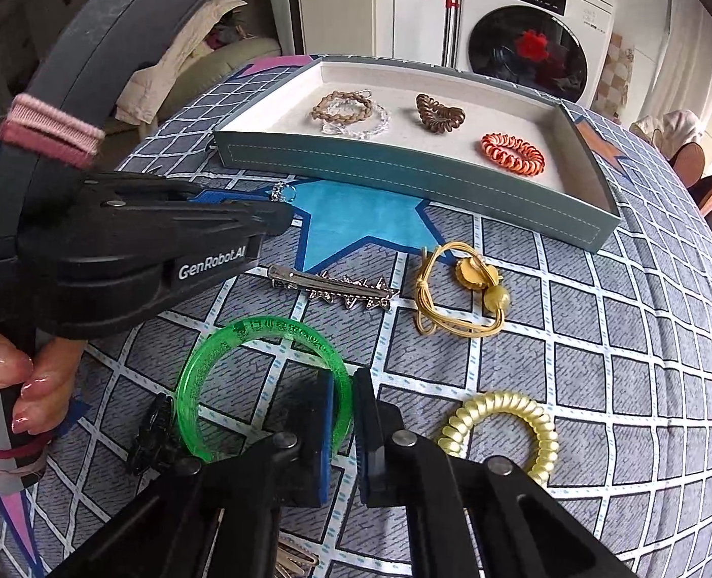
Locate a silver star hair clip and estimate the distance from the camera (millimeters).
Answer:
(334, 287), 151 millimeters

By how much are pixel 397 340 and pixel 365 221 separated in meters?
0.078

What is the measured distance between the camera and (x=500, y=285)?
14.5 centimetres

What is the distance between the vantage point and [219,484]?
59mm

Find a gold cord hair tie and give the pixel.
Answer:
(456,294)

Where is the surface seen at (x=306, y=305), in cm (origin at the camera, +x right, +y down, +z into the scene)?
(-2.4, 0.8, 15.1)

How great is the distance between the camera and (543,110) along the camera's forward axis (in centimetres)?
26.3

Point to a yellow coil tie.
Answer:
[501,426]

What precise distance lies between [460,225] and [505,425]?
4.59 inches

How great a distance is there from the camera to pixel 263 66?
0.405 m

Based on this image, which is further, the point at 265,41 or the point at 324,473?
the point at 265,41

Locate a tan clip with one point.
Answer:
[293,568]

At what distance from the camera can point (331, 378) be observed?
0.112m

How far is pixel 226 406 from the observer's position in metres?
0.122

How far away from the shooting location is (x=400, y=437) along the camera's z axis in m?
0.075

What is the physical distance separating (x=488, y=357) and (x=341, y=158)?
144 millimetres

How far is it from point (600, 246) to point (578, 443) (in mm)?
131

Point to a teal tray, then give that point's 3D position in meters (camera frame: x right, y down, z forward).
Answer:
(400, 173), at (0.028, -0.071, 0.182)

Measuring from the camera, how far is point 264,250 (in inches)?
6.76

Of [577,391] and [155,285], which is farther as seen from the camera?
[577,391]

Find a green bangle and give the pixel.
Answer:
(227, 355)

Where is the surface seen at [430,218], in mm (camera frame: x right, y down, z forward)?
(46, -43, 185)

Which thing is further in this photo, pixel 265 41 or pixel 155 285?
pixel 265 41
